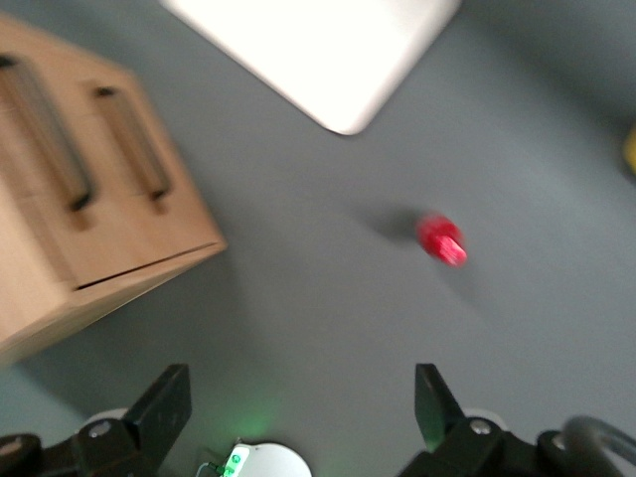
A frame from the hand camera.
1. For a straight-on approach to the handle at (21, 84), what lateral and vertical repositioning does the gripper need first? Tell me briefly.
The offset is 29.3 centimetres left and 17.7 centimetres up.
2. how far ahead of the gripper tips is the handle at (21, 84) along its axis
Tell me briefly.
24.8 centimetres or so.
